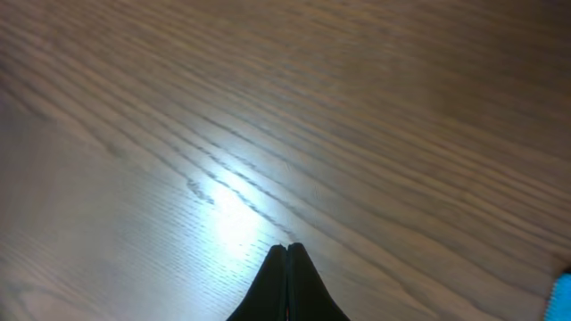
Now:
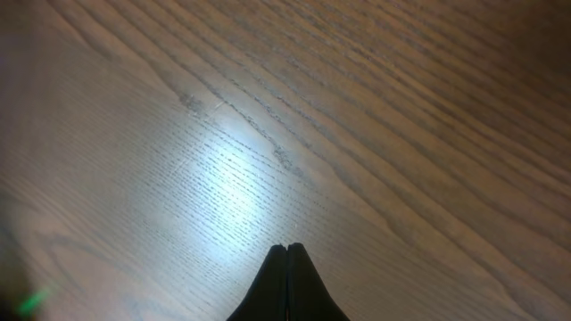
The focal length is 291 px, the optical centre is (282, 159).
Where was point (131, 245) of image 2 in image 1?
[87, 284]
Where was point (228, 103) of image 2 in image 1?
[144, 148]
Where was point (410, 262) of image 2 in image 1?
[317, 271]
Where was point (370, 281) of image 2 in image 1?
hidden
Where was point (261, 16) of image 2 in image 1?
[156, 74]
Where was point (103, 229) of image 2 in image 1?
[62, 272]
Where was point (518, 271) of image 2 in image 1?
[407, 267]
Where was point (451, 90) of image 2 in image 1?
[311, 115]
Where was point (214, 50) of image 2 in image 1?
[126, 105]
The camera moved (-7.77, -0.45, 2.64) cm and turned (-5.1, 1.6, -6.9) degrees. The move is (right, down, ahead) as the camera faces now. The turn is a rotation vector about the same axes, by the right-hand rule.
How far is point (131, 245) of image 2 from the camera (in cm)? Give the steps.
In image 1: (87, 284)
Lens distortion: small
Without the rotation = (87, 284) rotated by (5.1, -1.6, 6.9) degrees = (69, 232)
Shift in x = 69 - 131 = -62 px
Pixels from centre = 69 - 282 = -213 px
Depth = (focal length · move right - pixels from centre · move ahead) / shift = (291 · (-7.77) - (-213) · 2.64) / (-62) = (-2261.07 - (-562.32)) / (-62) = -1698.75 / (-62) = 27.4 cm
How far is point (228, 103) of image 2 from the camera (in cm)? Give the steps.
In image 1: (144, 148)
Lens distortion: small
Without the rotation = (144, 148) rotated by (5.1, -1.6, 6.9) degrees = (136, 104)
Shift in x = 136 - 228 = -92 px
Pixels from centre = 136 - 282 = -146 px
Depth = (focal length · move right - pixels from centre · move ahead) / shift = (291 · (-7.77) - (-146) · 2.64) / (-92) = (-2261.07 - (-385.44)) / (-92) = -1875.63 / (-92) = 20.4 cm
